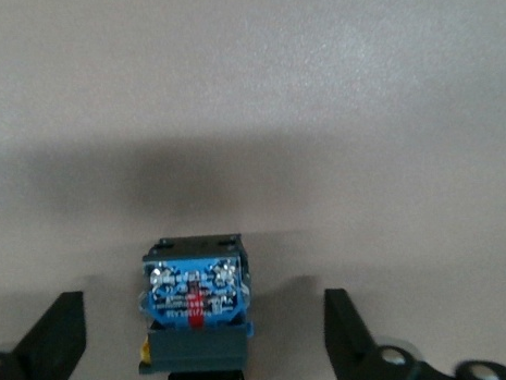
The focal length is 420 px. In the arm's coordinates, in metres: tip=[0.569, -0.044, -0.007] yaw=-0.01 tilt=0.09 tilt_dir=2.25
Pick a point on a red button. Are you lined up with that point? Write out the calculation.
Red button: pixel (196, 311)
Where the gripper would land: (204, 298)
Gap right in the image ≈ 0.000 m
Gap up in the image ≈ 0.006 m (measured parallel to the ground, though from here the point appears below the landing spot)
Image right, in the arm's axes = (cos(yaw), sin(yaw)) = (cos(-0.01), sin(-0.01)) = (1.000, -0.010)
Image up, in the arm's axes = (-sin(yaw), cos(yaw)) = (0.010, 1.000)
Move = gap right × image right + gap up × image up = 0.000 × (1.000, -0.010) + 0.006 × (0.010, 1.000) = (0.000, 0.006) m
Goal = tip + move = (0.569, -0.044) + (0.000, 0.006) = (0.569, -0.038) m
Distance to move = √(0.000² + 0.006²) = 0.006 m
Lined up (within 0.02 m)? 0.006 < 0.02, so yes
